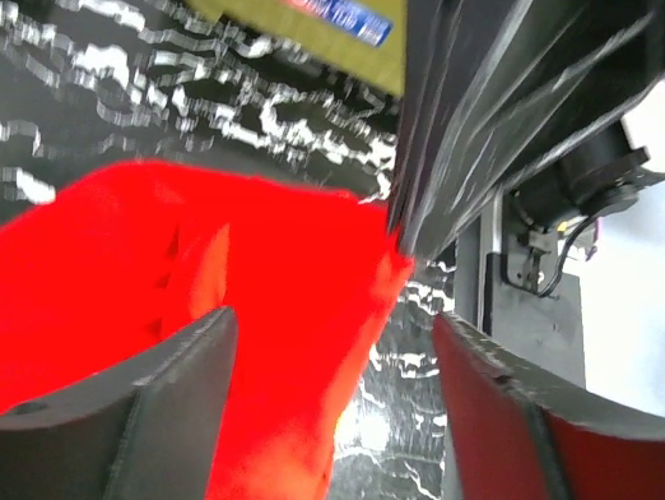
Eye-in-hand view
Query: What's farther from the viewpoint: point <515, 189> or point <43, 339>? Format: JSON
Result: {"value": "point <515, 189>"}
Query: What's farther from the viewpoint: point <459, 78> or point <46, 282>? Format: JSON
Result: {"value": "point <46, 282>"}
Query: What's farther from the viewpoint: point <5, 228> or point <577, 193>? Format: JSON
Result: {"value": "point <577, 193>"}
